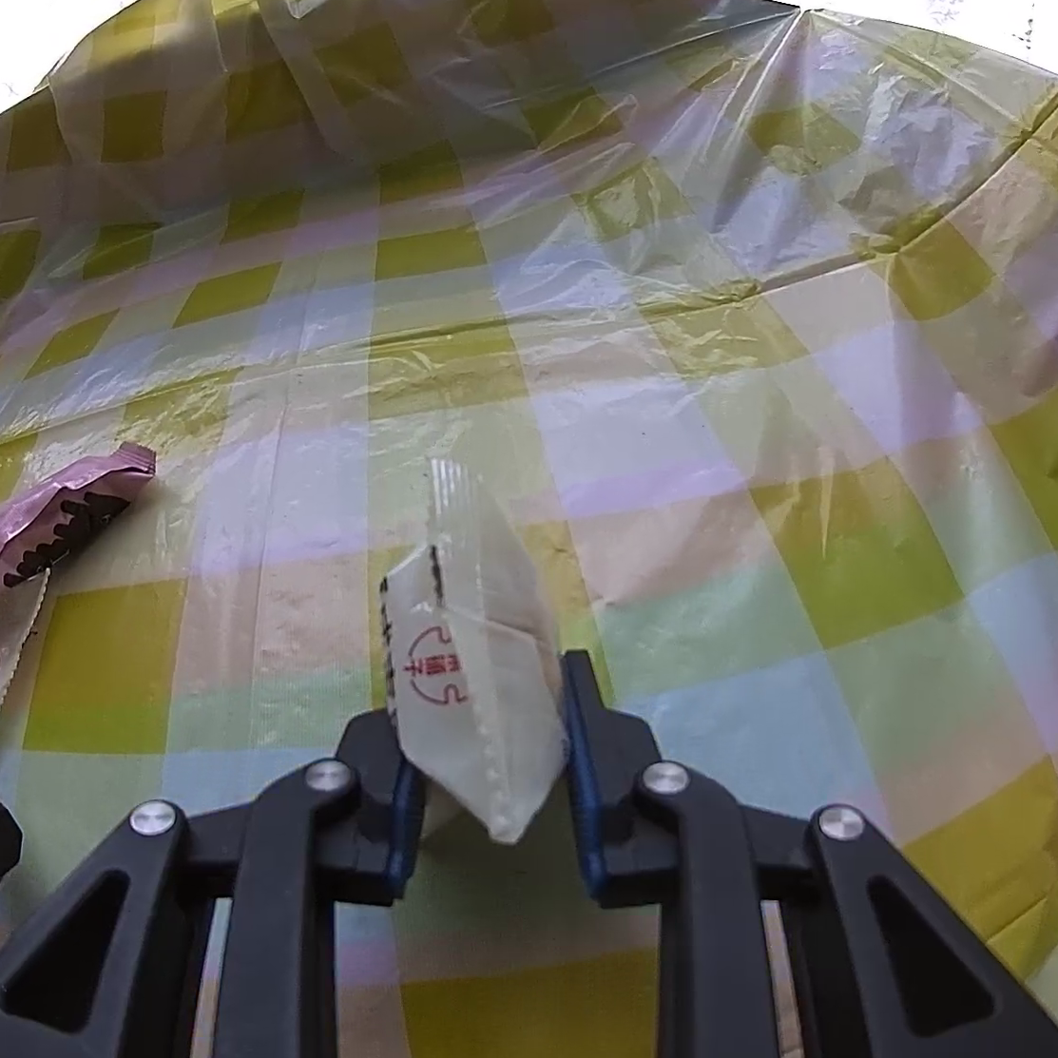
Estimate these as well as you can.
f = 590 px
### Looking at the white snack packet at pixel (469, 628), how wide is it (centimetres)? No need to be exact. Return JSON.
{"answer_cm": 3}

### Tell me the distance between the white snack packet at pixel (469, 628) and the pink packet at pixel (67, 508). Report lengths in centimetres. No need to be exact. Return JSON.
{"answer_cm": 15}

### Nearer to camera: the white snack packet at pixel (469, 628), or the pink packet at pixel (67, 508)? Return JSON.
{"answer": "white snack packet"}

